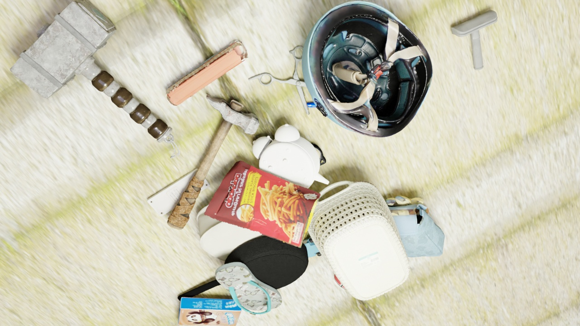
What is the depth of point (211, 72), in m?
0.794
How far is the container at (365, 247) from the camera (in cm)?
89.8
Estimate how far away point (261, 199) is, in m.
0.822
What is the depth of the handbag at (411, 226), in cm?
102.0
